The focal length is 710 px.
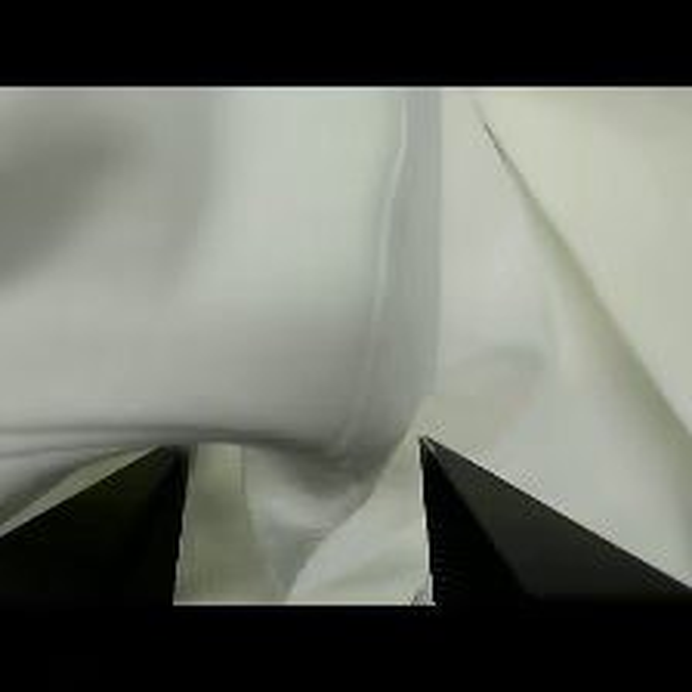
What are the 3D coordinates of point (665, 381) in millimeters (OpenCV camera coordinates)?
(120, -1, 234)

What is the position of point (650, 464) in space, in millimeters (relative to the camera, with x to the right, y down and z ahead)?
(122, 28, 248)

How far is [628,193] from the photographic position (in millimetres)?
209

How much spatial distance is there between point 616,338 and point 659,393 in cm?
2.6

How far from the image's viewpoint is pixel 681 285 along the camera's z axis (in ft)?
0.720

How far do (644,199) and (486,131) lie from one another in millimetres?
51

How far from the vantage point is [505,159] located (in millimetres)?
208

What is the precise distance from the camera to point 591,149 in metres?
0.205

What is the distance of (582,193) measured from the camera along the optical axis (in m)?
0.210

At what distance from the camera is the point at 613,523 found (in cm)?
25.8

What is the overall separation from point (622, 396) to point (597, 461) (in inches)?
1.01

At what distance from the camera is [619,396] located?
0.780 ft

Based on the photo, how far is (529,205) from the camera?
213 millimetres

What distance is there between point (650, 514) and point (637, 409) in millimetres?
43

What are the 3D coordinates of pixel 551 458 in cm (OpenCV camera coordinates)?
(8.8, 2.6, 24.8)

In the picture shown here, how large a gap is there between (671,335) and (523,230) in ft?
0.199

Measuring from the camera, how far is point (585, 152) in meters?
0.205

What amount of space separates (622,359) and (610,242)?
4.0cm
